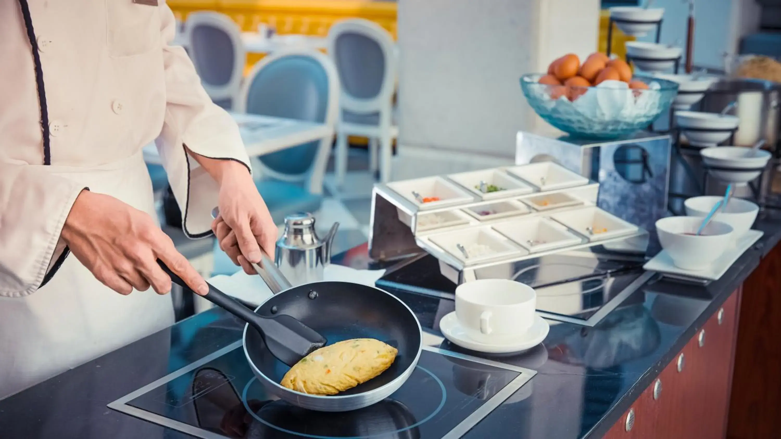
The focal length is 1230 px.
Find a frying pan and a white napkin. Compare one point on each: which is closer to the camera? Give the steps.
Frying pan: pixel (337, 327), depth: about 163.8 cm
White napkin: pixel (262, 291), depth: about 185.0 cm
Compare the depths: 163.8 < 185.0
Closer: frying pan
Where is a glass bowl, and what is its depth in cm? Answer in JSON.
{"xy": [599, 106], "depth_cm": 212.6}
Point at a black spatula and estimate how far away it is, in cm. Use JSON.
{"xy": [269, 328], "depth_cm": 154.0}
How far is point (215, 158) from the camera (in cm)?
182.4
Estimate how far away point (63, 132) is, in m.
1.716
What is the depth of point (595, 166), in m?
2.131
